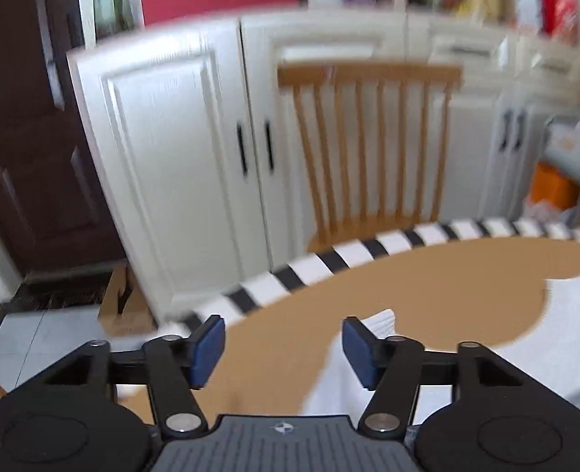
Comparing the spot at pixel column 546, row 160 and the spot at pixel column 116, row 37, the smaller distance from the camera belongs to the spot at pixel column 116, row 37.
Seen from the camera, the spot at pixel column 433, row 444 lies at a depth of 5.0 cm.
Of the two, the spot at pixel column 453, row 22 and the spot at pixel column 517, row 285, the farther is the spot at pixel column 453, row 22.
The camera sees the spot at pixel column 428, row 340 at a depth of 21.1 cm.
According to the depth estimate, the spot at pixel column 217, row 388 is 19.5 cm from the camera.
